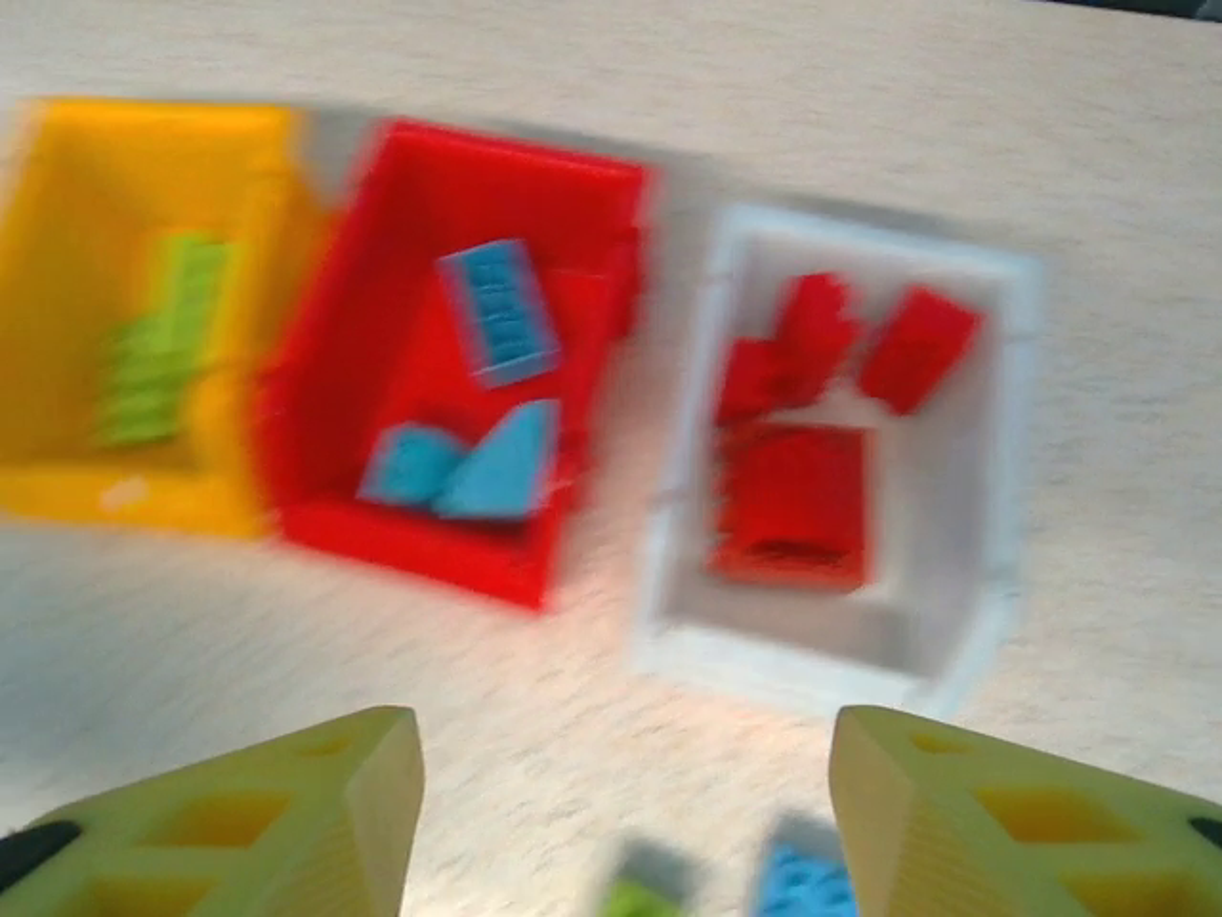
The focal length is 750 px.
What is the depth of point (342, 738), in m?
0.08
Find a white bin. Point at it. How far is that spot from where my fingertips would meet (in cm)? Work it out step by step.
Where the fingertips would meet: at (624, 743), depth ~ 9.3 cm
White bin: at (802, 667), depth ~ 26.7 cm
Forward = object depth - fingertip depth = 26.7 - 9.3 = 17.4 cm
Right of the fingertips ~ 6.6 cm
Down from the fingertips ~ 3.8 cm
Total distance = sqrt(forward**2 + right**2 + down**2) = sqrt(17.4**2 + 6.6**2 + 3.8**2) = 19.0 cm
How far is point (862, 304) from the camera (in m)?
0.31
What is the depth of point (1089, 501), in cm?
32.8
